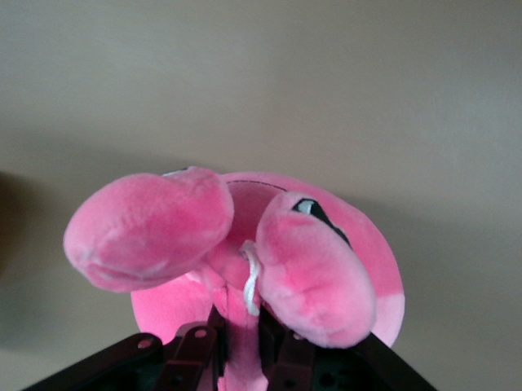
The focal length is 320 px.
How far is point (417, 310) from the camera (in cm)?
37.7
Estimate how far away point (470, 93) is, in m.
0.319
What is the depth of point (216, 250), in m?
0.132
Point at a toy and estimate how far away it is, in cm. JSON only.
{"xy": [238, 242], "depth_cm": 13.3}
